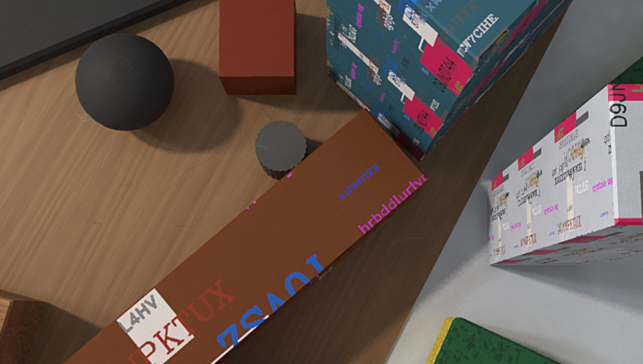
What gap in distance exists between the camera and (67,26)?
1.363 ft

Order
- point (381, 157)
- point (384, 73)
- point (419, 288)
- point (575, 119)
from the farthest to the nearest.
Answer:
1. point (419, 288)
2. point (381, 157)
3. point (384, 73)
4. point (575, 119)

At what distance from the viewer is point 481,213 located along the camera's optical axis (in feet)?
1.357

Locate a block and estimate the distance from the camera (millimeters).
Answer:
(258, 47), 390 millimeters

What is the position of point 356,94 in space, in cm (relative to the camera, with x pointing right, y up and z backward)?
(1.5, 3.9, -40.6)

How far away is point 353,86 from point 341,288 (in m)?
0.090

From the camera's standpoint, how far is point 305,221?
373mm

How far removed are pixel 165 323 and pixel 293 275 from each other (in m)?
0.055

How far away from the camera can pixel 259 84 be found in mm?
402

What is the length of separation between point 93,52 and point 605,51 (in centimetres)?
23.2

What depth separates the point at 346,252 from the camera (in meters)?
0.372

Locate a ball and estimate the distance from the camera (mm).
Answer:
[124,82], 379 mm

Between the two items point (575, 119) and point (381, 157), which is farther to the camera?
point (381, 157)

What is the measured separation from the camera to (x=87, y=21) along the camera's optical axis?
0.416m

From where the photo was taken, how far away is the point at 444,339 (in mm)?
376

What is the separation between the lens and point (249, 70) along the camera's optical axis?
389 mm

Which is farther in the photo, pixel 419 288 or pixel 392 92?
pixel 419 288

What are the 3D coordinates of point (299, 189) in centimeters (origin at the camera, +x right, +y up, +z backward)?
(-0.9, -0.3, -37.5)

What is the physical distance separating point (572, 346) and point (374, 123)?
135 millimetres
